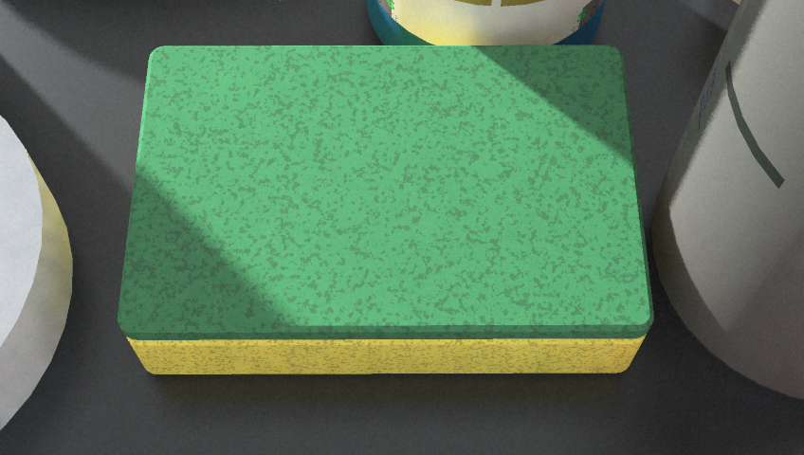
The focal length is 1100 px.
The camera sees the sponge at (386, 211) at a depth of 22.8 cm.
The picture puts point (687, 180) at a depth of 21.9 cm.
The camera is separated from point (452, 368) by 23.6 cm.
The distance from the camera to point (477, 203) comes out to 22.9 cm.
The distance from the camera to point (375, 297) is 21.9 cm.
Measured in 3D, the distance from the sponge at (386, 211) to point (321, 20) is 7.8 cm.
